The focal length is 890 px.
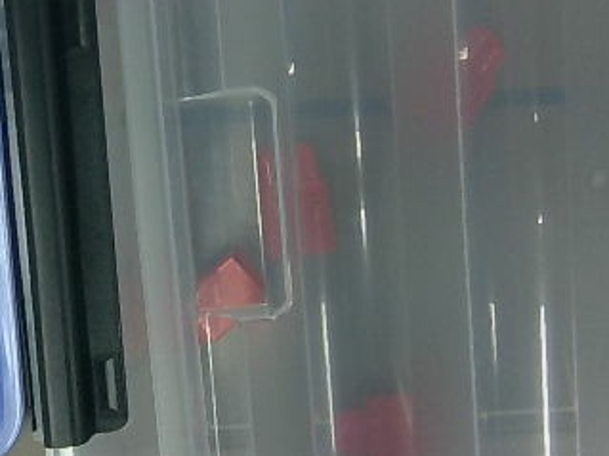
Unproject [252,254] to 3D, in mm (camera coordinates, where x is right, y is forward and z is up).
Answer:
(-29, 487, -15)

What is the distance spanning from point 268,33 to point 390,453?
242 millimetres

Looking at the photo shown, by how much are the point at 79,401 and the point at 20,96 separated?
0.368ft

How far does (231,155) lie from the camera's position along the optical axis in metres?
0.48

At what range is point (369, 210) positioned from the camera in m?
0.49

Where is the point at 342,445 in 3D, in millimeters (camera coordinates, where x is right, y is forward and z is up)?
(21, 504, -121)

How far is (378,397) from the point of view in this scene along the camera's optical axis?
501 millimetres

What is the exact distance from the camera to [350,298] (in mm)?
493

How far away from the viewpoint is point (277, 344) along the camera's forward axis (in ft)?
1.62

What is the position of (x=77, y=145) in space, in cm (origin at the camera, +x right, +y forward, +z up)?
(-8.1, 31.1, 2.9)

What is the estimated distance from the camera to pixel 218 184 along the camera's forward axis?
480mm

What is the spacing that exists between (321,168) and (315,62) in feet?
0.19

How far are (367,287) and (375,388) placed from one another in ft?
0.19

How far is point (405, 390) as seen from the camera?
0.50m

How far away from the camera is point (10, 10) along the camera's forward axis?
0.29m

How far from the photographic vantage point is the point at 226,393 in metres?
0.50
